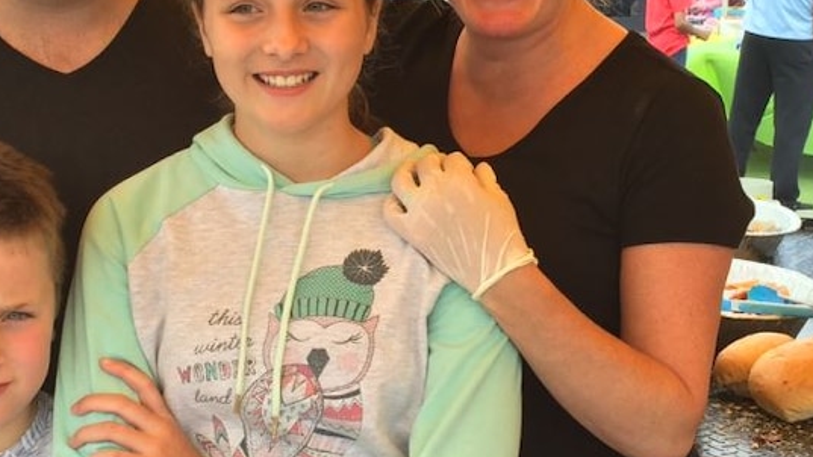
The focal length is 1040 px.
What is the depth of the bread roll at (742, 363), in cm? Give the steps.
Edges: (769, 331), (720, 392)
Actual span ≈ 15.2 cm
Apparent span = √((769 − 720)² + (392 − 331)²) = 78 px
Distance from the camera = focal length × actual span ÷ apparent span = 1040 × 15.2 ÷ 78 = 202.7 cm
